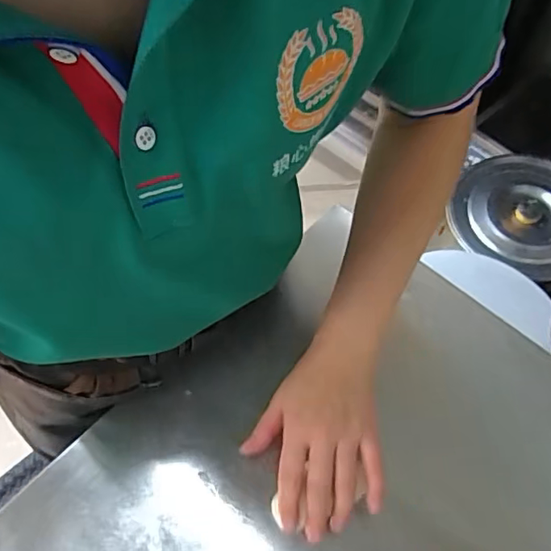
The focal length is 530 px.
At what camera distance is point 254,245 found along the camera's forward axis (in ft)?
1.015

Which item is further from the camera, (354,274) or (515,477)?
(515,477)

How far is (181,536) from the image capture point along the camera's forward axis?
0.434 meters

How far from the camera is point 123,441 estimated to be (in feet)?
1.545

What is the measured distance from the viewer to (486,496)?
0.523 m

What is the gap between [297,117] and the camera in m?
0.243

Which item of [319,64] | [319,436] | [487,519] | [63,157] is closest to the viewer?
[63,157]

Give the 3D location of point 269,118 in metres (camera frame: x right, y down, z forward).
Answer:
(-0.003, -0.067, 0.232)

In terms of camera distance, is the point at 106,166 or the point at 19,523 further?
the point at 19,523

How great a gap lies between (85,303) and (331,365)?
218 mm

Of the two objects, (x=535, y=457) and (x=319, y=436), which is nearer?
(x=319, y=436)

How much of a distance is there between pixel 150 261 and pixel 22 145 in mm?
94

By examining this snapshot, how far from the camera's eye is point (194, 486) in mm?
456

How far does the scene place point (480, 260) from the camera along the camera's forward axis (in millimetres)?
1151

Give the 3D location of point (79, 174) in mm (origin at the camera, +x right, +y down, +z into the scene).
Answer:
(-79, -40, 209)

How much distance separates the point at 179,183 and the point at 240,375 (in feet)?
1.023

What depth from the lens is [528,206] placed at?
47.79 inches

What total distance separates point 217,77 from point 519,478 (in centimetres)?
48.5

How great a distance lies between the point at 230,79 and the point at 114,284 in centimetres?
12.1

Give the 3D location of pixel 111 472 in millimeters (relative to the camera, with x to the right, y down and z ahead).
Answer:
(-148, 177, 454)

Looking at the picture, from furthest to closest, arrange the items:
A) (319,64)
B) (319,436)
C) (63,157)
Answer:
(319,436), (319,64), (63,157)

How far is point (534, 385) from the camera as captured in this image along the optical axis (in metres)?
0.532

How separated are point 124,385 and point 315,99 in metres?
0.307
